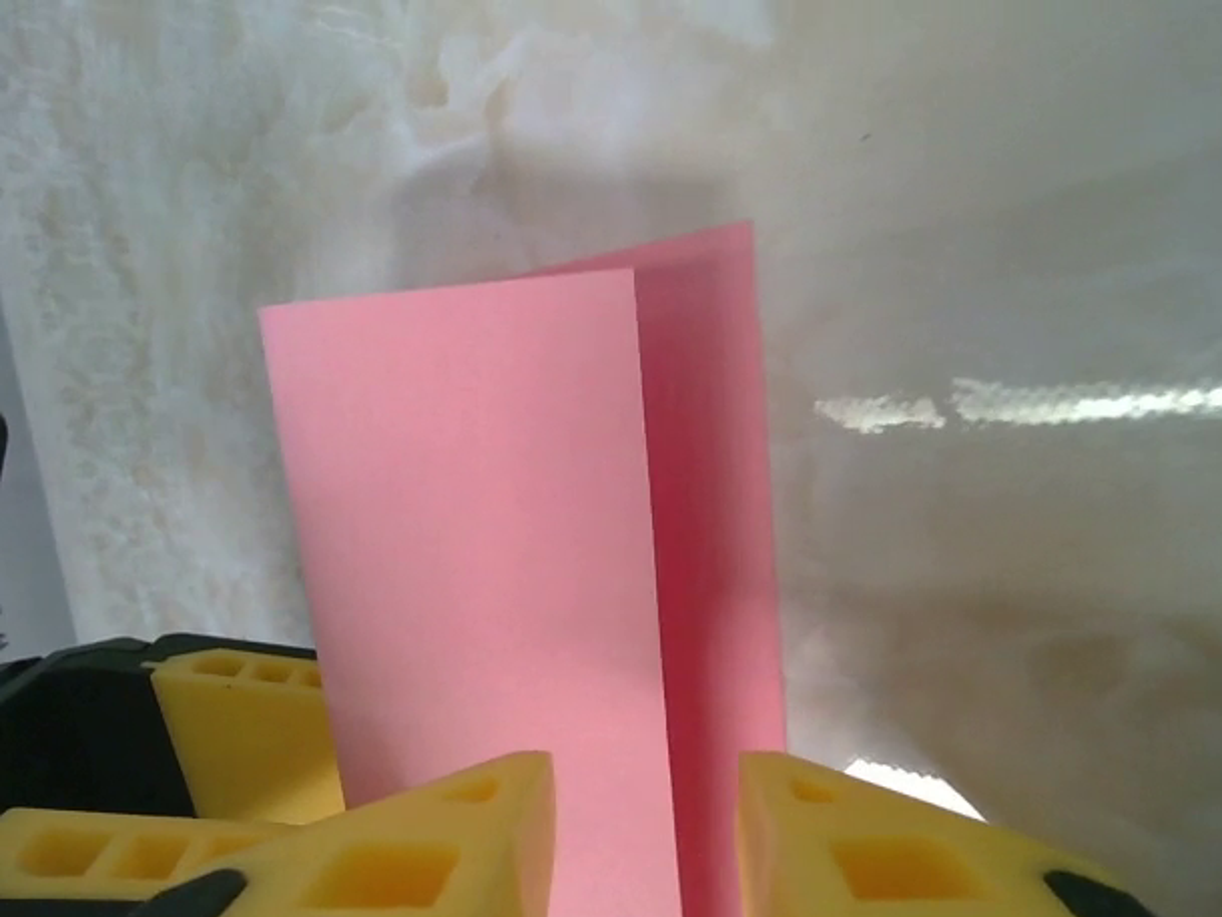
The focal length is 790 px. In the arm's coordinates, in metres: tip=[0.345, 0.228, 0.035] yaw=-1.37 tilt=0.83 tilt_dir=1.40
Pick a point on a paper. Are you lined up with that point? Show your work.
Paper: pixel (528, 460)
Going straight down, the gripper lands at: (765, 723)
Offset right in the image ≈ -0.020 m
Offset up in the image ≈ 0.037 m
Image right, in the arm's axes = (cos(yaw), sin(yaw)) = (cos(-1.37), sin(-1.37)) = (0.199, -0.980)
Image up, in the arm's axes = (-sin(yaw), cos(yaw)) = (0.980, 0.199)
Move = offset right × image right + offset up × image up = -0.020 × (0.199, -0.980) + 0.037 × (0.980, 0.199) = (0.032, 0.027) m
Goal = tip + move = (0.345, 0.228) + (0.032, 0.027) = (0.377, 0.255) m
Distance to move = √(0.032² + 0.027²) = 0.042 m
Lined up (within 0.02 m)? 0.042 ≥ 0.02, so no
